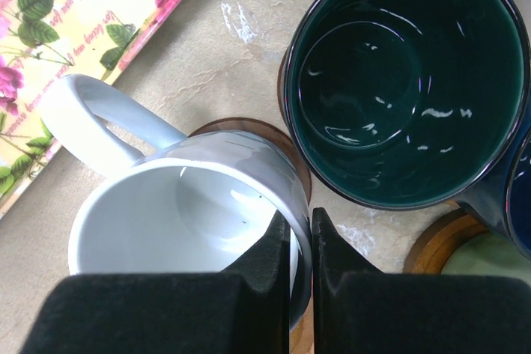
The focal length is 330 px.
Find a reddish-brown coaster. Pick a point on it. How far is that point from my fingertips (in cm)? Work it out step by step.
Where the fingertips would meet: pixel (302, 213), depth ≈ 15.0 cm
Reddish-brown coaster: pixel (457, 227), depth ≈ 22.5 cm
Forward = object depth − fingertip depth = 22.5 − 15.0 = 7.5 cm
Right of the fingertips ≈ 10.7 cm
Down from the fingertips ≈ 1.8 cm
Straight-line distance = √(forward² + right² + down²) = √(7.5² + 10.7² + 1.8²) = 13.2 cm
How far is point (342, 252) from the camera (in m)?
0.091
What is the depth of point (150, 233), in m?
0.150
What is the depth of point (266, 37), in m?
0.187
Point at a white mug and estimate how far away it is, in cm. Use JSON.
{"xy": [177, 215], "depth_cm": 16.9}
